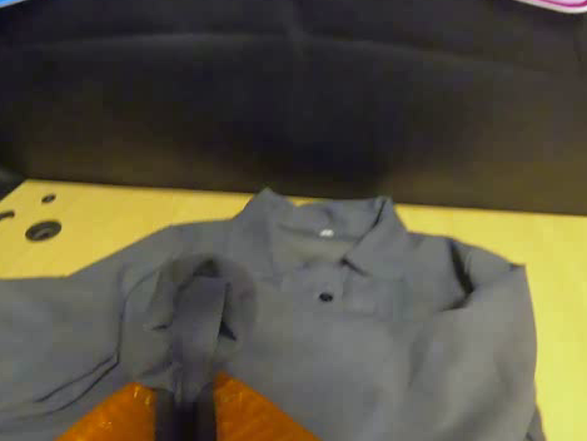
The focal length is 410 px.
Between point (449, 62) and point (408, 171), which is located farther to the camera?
point (408, 171)

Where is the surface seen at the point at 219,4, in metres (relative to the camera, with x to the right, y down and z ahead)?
(-0.056, -0.233, 0.329)

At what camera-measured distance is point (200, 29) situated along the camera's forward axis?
0.349 m

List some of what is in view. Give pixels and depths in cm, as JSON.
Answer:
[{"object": "grey long-sleeved collared garment", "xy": [373, 342], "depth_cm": 34.2}]

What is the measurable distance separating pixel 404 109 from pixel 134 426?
1.369 feet

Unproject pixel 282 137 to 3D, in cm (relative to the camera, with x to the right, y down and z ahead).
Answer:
(-1.0, -10.9, 46.1)

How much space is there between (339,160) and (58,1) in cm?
38.2

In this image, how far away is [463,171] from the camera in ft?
1.585

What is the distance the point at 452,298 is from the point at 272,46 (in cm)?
33.3

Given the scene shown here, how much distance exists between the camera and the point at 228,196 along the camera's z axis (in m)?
0.550

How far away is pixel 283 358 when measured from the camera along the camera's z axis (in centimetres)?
32.0

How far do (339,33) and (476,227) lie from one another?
32.5cm

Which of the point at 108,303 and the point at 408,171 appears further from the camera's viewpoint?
the point at 408,171

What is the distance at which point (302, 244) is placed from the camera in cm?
46.8

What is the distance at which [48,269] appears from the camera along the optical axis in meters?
0.402

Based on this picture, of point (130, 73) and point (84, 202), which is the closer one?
point (130, 73)

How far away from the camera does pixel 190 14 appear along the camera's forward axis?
1.101ft

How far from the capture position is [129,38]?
1.161 feet
